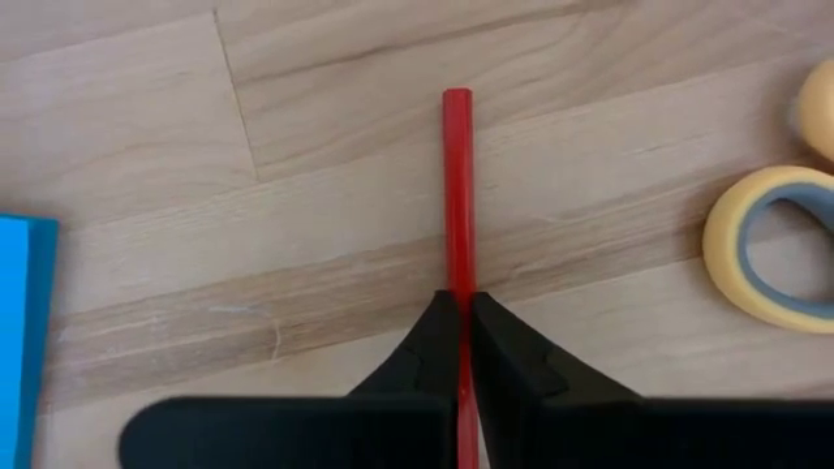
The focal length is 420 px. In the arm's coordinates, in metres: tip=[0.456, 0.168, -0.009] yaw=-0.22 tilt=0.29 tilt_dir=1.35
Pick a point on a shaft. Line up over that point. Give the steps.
Shaft: at (458, 295)
Spot straight below the gripper: (460, 308)
Error right in the picture ≈ -0.001 m
Error up in the picture ≈ 0.004 m
Picture right, in the arm's axes = (cos(yaw), sin(yaw)) = (cos(-0.22), sin(-0.22)) = (0.976, -0.218)
Picture up, in the arm's axes = (-sin(yaw), cos(yaw)) = (0.218, 0.976)
Move = error right * picture right + error up * picture up = -0.001 * (0.976, -0.218) + 0.004 * (0.218, 0.976) = (0.000, 0.004) m
New position = tip + move = (0.456, 0.168) + (0.000, 0.004) = (0.456, 0.172) m
Length of the move = sqrt(0.000^2 + 0.004^2) = 0.004 m
Lined up to begin with (within 0.02 m)? 0.004 < 0.02, so yes
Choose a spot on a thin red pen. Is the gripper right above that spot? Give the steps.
Thin red pen: at (458, 196)
Spot straight below the gripper: (460, 308)
Error right in the picture ≈ -0.001 m
Error up in the picture ≈ 0.028 m
Picture right, in the arm's axes = (cos(yaw), sin(yaw)) = (cos(-0.22), sin(-0.22)) = (0.976, -0.218)
Picture up, in the arm's axes = (-sin(yaw), cos(yaw)) = (0.218, 0.976)
Move = error right * picture right + error up * picture up = -0.001 * (0.976, -0.218) + 0.028 * (0.218, 0.976) = (0.005, 0.028) m
New position = tip + move = (0.456, 0.168) + (0.005, 0.028) = (0.461, 0.196) m
Length of the move = sqrt(0.005^2 + 0.028^2) = 0.028 m
Lined up (within 0.02 m)? 0.028 >= 0.02, so no
